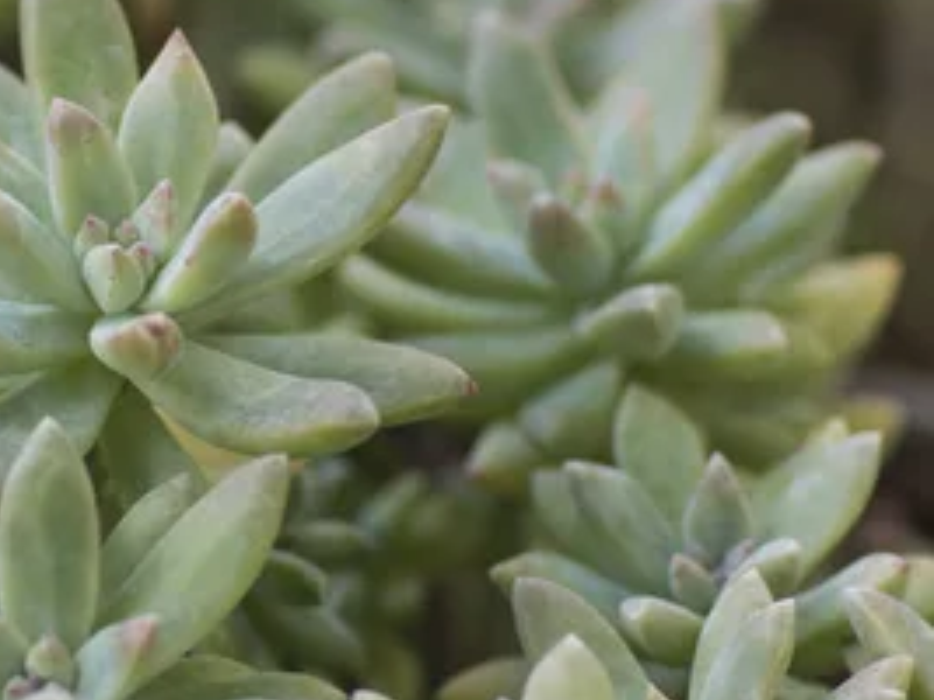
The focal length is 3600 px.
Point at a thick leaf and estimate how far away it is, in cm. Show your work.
Position in the image: (334, 204)
Opposite edges: (194, 316), (446, 110)
Apparent span = sqrt((446 - 194)^2 + (316 - 110)^2) = 325 px
Actual span ≈ 3.9 cm
Depth = focal length * actual span / apparent span = 3600 * 3.9 / 325 = 43.2 cm
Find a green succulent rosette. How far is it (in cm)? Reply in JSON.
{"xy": [103, 250], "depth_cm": 43.0}
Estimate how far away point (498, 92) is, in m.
0.51
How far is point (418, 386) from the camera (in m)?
0.44
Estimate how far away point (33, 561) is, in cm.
41.5
